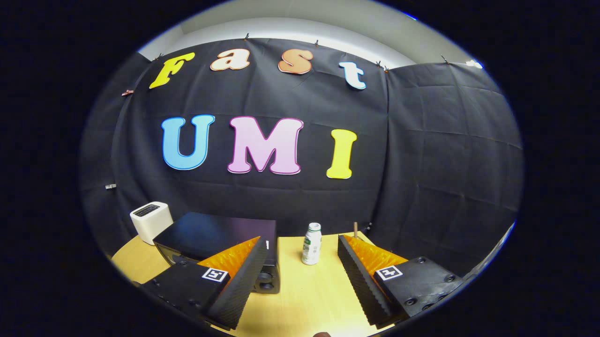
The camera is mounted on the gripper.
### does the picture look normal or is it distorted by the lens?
it has a strong fisheye look, with a round view and black corners.

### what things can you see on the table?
a bottle, a black box and a white box

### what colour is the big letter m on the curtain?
the letter m is a pinkish purple.

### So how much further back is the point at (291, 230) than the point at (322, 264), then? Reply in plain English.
From the viewpoint, the point at (291, 230) is farther than the point at (322, 264) by approximately 0.413 metres.

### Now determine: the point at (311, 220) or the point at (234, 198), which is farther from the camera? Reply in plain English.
Of the point at (311, 220) and the point at (234, 198), the one sitting further away is the point at (311, 220).

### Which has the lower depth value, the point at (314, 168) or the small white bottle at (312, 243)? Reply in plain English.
Of the two, the point at (314, 168) and the small white bottle at (312, 243), the one nearest the camera is the small white bottle at (312, 243).

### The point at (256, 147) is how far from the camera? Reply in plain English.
From the lens, the point at (256, 147) is about 0.743 metres away.

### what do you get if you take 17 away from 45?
45 minus 17 is 28.

